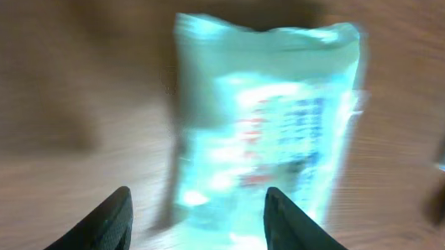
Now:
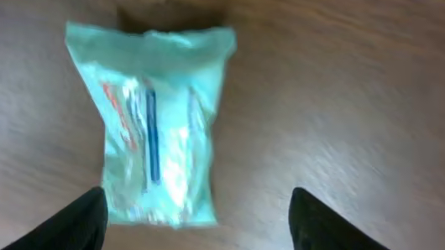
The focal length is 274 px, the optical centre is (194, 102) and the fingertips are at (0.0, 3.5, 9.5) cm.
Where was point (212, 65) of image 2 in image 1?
[350, 66]
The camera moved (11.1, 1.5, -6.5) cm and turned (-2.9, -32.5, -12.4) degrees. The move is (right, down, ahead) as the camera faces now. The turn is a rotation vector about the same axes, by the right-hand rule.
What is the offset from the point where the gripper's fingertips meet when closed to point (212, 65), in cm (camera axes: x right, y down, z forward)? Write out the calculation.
Same point in image 1: (350, 66)
Lens distortion: small
Corrected for the turn = (350, 66) rotated by (2.9, 32.5, 12.4) degrees = (728, 106)
Shift in x = 728 - 212 = 516 px
Pixels from centre = 728 - 194 = 534 px
Depth = (focal length × move right - pixels from centre × move ahead) / shift = (274 × 11.1 - 534 × (-6.5)) / 516 = (3041.4 - (-3471)) / 516 = 6512.4 / 516 = 12.6 cm
Right of the camera = (x - centre x) × depth / focal length = (212 - 194) × 12.6 / 274 = 0.8 cm
Down from the camera = (y - centre y) × depth / focal length = (65 - 102) × 12.6 / 274 = -1.7 cm
From the fingertips = (right, down, depth) - fingertips = (0.8, -1.7, 12.6) - (0.0, 3.5, 9.5) = (0.8, -5.2, 3.1) cm
If I closed now, would that point be between the fingertips? no
